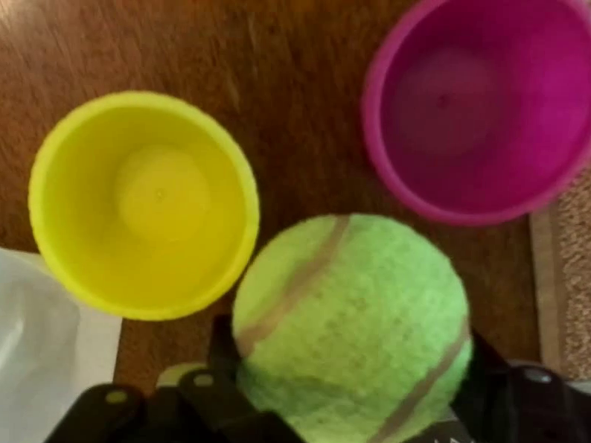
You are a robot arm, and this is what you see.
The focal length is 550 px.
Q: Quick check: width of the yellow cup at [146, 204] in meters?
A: Roughly 0.059 metres.
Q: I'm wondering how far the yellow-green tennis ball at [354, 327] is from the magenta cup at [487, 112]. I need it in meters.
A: Roughly 0.086 metres.
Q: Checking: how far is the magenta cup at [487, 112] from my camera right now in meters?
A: Roughly 0.162 metres.
